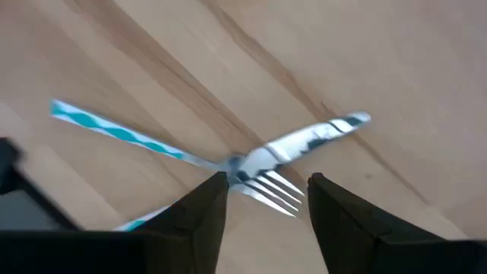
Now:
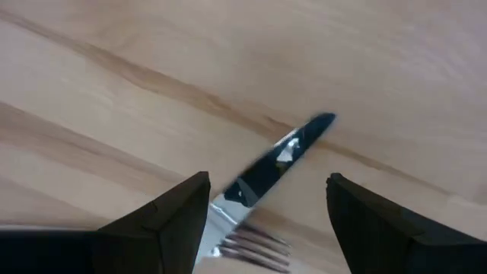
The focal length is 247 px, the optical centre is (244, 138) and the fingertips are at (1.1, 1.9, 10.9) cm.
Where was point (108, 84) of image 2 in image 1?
[220, 38]
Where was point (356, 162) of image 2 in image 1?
[370, 156]
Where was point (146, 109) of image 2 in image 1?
[238, 65]
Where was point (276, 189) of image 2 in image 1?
[304, 158]
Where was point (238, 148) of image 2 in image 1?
[291, 116]
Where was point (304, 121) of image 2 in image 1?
[345, 113]
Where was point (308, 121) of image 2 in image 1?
[345, 117]
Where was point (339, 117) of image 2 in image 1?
[370, 120]
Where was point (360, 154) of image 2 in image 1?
[374, 151]
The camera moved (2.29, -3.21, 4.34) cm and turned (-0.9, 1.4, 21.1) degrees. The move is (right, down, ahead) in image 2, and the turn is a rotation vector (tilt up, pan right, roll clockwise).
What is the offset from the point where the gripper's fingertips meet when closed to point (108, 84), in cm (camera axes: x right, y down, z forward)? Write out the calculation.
Same point in image 1: (220, 38)
Lens distortion: small
With the camera's turn undone = (220, 38) rotated by (0.9, -1.4, -21.1) degrees = (178, 50)
Parallax in x = 178 - 108 = 70 px
Pixels from centre = 178 - 244 = -66 px
Depth = (focal length * move right - pixels from centre * move ahead) / parallax = (247 * 2.29 - (-66) * 4.34) / 70 = (565.63 - (-286.44)) / 70 = 852.07 / 70 = 12.2 cm
Right of the camera = (x - centre x) * depth / focal length = (108 - 244) * 12.2 / 247 = -6.7 cm
Down from the camera = (y - centre y) * depth / focal length = (84 - 138) * 12.2 / 247 = -2.7 cm
Offset = (right, down, depth) - fingertips = (-6.7, -2.7, 12.2) - (1.1, 1.9, 10.9) = (-7.8, -4.6, 1.3) cm
Between the fingers? no
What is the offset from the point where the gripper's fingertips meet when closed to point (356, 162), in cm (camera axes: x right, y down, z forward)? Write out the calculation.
Same point in image 1: (370, 156)
Lens distortion: small
With the camera's turn undone = (370, 156) rotated by (0.9, -1.4, -21.1) degrees = (360, 107)
Parallax in y = 107 - 162 = -55 px
Pixels from centre = 107 - 138 = -31 px
Depth = (focal length * move down - pixels from centre * move ahead) / parallax = (247 * (-3.21) - (-31) * 4.34) / (-55) = (-792.87 - (-134.54)) / (-55) = -658.33 / (-55) = 12.0 cm
Right of the camera = (x - centre x) * depth / focal length = (356 - 244) * 12.0 / 247 = 5.4 cm
Down from the camera = (y - centre y) * depth / focal length = (162 - 138) * 12.0 / 247 = 1.2 cm
Offset = (right, down, depth) - fingertips = (5.4, 1.2, 12.0) - (1.1, 1.9, 10.9) = (4.3, -0.7, 1.1) cm
Between the fingers? maybe
